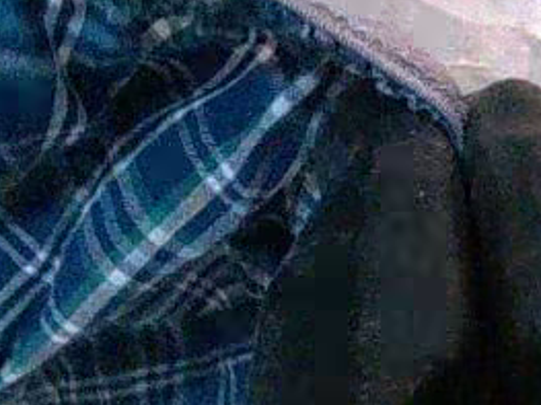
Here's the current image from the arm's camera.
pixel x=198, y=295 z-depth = 0.121 metres
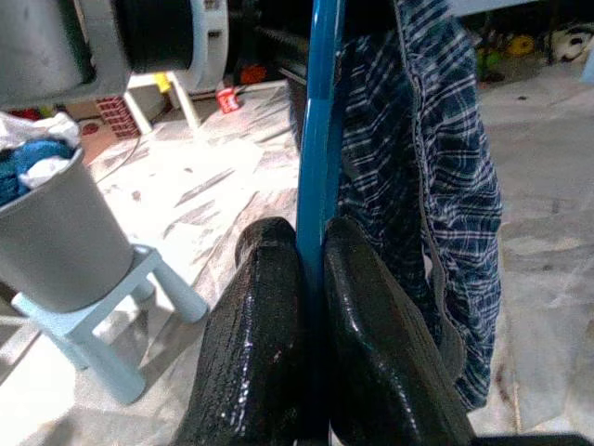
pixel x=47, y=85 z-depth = 0.113 metres
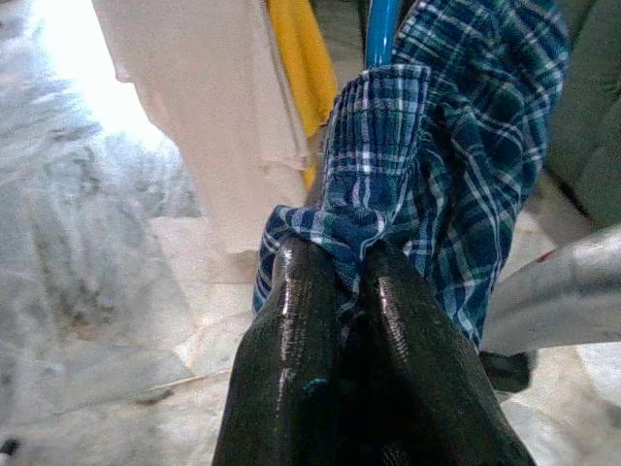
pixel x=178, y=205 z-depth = 1.155 metres
